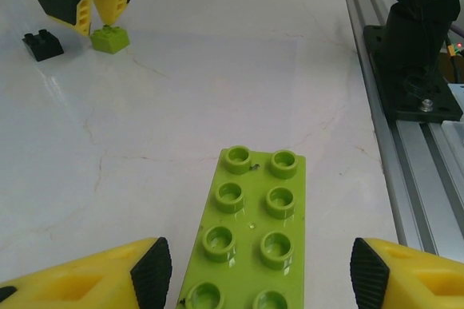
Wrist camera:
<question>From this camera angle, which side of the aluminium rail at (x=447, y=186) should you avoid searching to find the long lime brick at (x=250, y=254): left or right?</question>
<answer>right</answer>
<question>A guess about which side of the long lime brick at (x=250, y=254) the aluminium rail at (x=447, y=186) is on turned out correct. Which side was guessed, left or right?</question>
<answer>right</answer>
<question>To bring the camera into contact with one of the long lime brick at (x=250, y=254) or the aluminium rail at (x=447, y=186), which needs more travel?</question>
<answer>the aluminium rail</answer>
